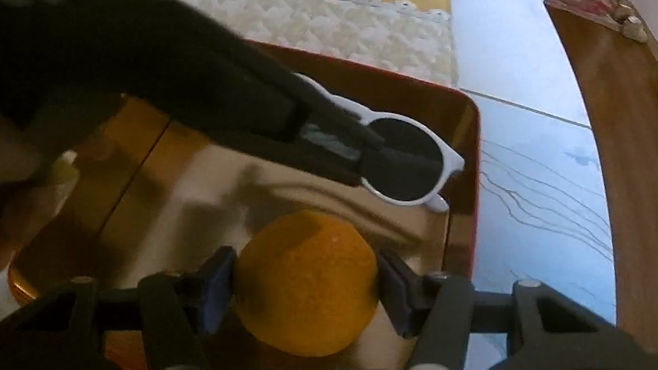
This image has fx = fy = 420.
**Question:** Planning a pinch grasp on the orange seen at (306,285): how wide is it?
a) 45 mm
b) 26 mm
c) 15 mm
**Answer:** a

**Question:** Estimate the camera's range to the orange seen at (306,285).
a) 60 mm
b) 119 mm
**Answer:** b

